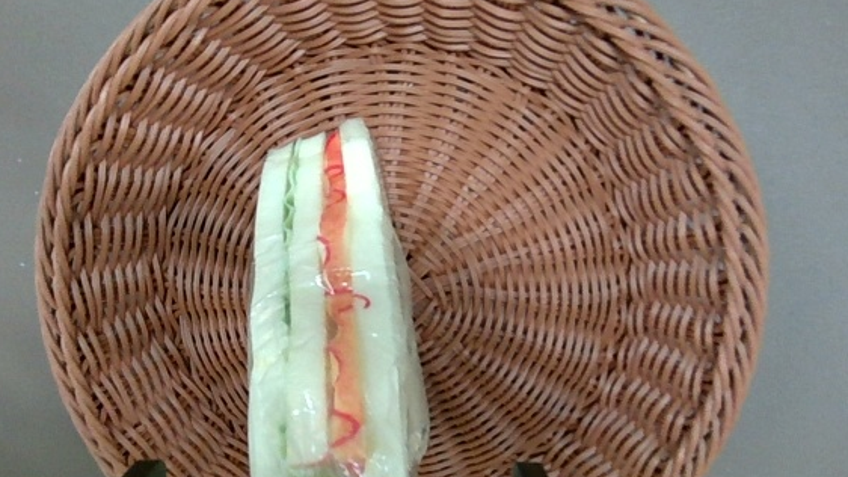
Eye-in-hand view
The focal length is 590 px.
**Drag the round reddish-brown woven basket @ (611, 141) horizontally toward the nearest side edge of the frame. Which of its sides is at the back, right or left?
A) right B) left**
B) left

**Seen through the back of a slide of this image, which side holds the round reddish-brown woven basket @ (611, 141), left or right?
A) left B) right**
A) left

